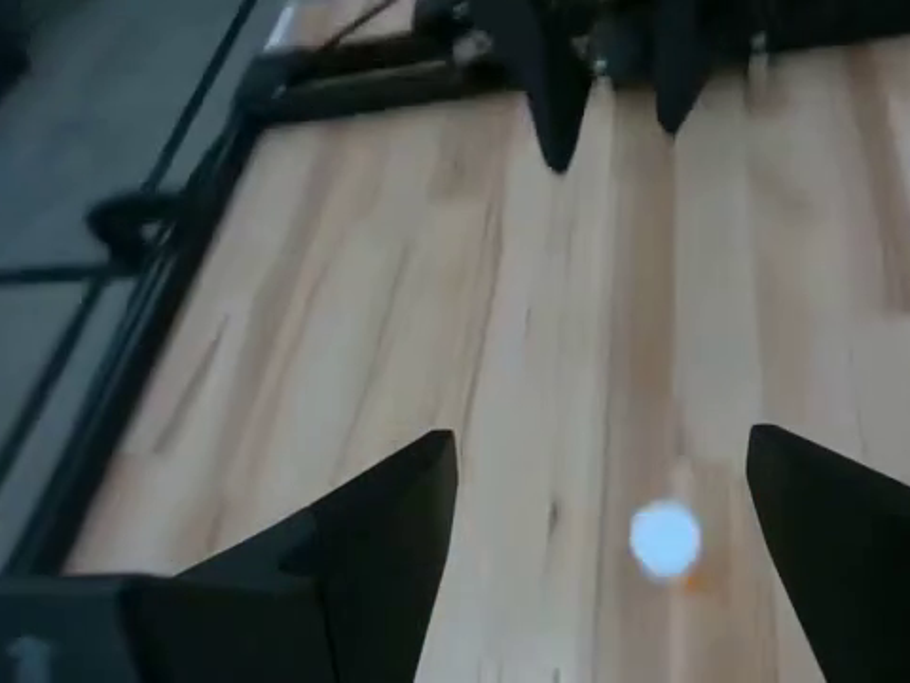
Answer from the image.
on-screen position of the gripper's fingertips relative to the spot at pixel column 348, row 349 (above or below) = below
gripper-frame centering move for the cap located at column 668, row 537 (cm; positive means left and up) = -3.6, -8.9
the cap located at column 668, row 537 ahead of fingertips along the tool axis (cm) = 9.4
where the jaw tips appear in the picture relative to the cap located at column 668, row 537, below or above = above
